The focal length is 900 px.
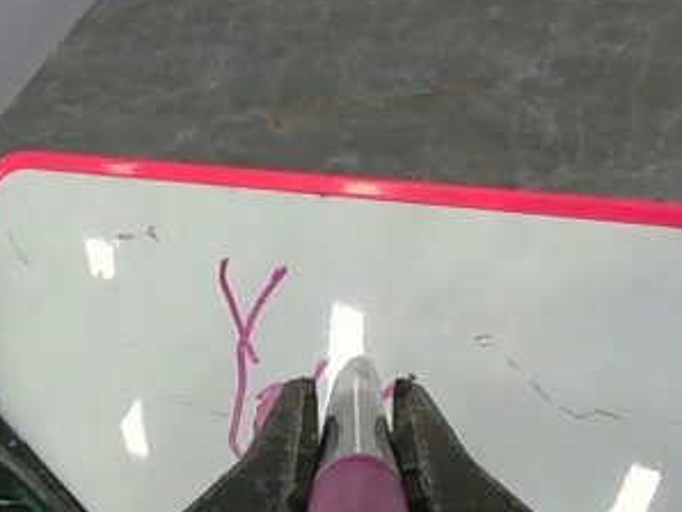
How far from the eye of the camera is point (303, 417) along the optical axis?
0.127 meters

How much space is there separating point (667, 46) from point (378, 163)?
173mm

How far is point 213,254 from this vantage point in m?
0.274

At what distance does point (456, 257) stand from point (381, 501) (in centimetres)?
15.2

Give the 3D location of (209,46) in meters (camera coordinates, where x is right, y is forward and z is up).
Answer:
(-0.093, 0.650, 0.149)

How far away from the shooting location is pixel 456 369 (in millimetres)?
242

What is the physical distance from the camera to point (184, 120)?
2.017 feet

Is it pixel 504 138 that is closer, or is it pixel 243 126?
pixel 504 138

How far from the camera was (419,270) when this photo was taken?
0.805 ft

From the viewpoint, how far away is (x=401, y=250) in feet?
0.812

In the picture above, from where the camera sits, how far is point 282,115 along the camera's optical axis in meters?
0.580

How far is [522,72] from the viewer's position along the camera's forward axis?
1.712 ft

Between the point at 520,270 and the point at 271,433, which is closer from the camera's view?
the point at 271,433

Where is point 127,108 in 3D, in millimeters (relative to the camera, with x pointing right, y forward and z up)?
(-152, 648, 105)

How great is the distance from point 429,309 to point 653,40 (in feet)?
1.064

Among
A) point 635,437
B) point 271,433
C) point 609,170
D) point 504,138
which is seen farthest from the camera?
point 504,138

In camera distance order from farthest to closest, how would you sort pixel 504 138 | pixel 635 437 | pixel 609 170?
pixel 504 138, pixel 609 170, pixel 635 437

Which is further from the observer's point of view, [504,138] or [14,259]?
[504,138]

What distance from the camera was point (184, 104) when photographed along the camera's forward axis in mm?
624

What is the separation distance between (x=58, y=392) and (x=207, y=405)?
5.9 centimetres

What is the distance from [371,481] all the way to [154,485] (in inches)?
7.92

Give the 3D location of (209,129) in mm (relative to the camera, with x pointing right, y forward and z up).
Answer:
(-87, 601, 84)

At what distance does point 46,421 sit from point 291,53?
368mm
